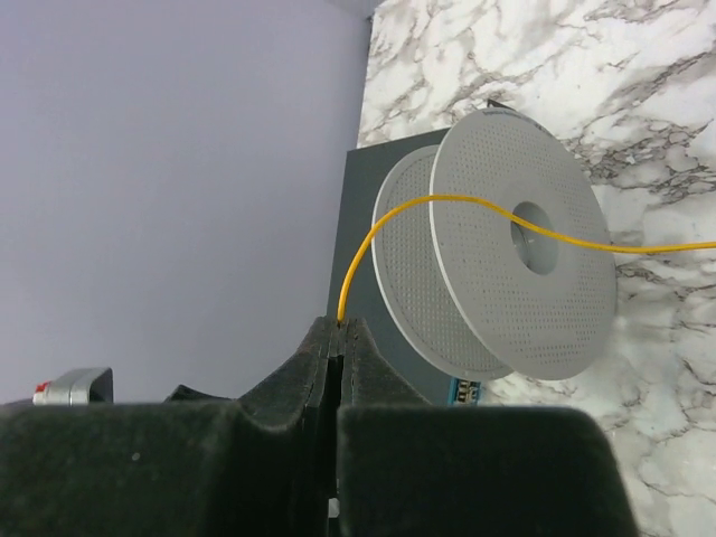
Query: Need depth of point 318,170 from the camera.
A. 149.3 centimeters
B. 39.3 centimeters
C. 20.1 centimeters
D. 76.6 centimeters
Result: D
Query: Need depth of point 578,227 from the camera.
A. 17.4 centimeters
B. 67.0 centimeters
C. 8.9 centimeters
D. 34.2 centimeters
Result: D
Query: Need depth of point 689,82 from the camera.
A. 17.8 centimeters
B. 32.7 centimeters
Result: B
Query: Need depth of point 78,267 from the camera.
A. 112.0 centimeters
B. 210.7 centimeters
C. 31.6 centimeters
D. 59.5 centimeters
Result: D
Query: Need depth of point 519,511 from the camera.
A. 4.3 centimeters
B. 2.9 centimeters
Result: B
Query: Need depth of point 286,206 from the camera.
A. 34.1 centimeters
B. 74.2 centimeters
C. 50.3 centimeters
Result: B
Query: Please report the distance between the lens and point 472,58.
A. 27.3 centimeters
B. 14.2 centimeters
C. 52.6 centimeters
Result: C
